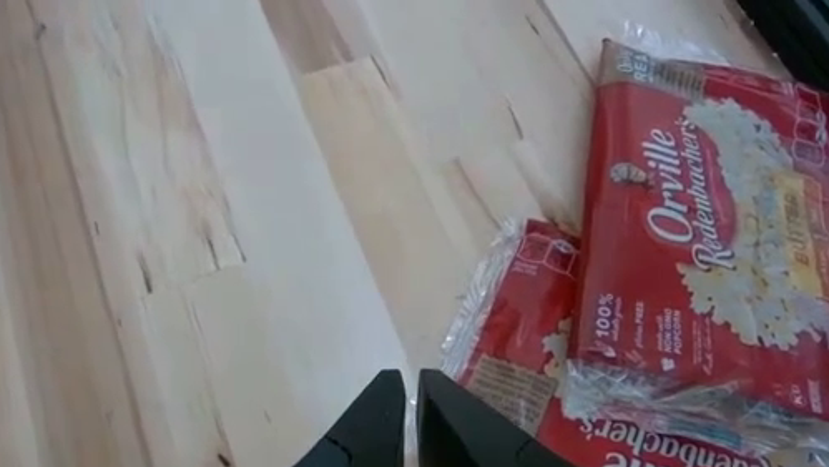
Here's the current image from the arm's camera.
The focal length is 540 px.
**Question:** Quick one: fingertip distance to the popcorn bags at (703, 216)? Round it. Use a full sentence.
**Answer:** The popcorn bags at (703, 216) lies roughly 0.16 metres from the fingertips.

